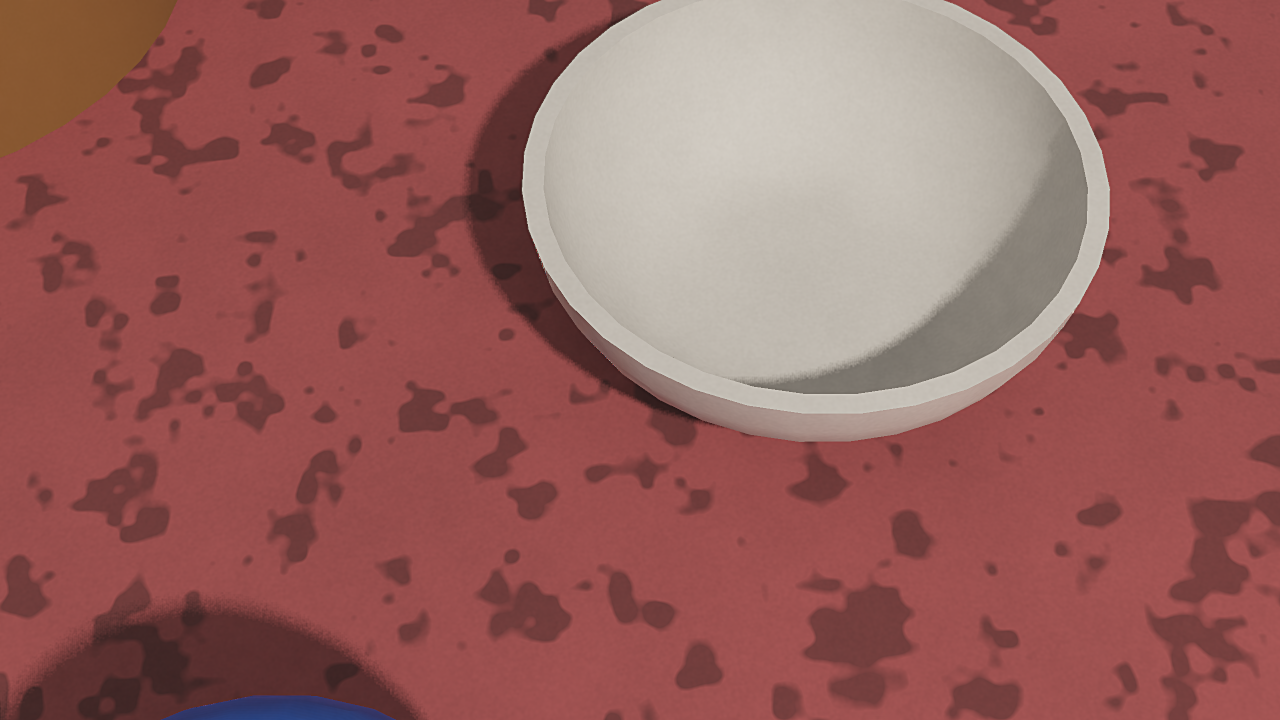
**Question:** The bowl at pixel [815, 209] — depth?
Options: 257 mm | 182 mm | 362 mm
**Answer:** 257 mm

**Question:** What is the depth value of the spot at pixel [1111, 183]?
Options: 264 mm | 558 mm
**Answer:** 264 mm

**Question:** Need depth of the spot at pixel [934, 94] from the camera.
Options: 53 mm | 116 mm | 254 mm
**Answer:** 254 mm

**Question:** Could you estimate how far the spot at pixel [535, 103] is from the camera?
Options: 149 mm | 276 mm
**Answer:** 276 mm

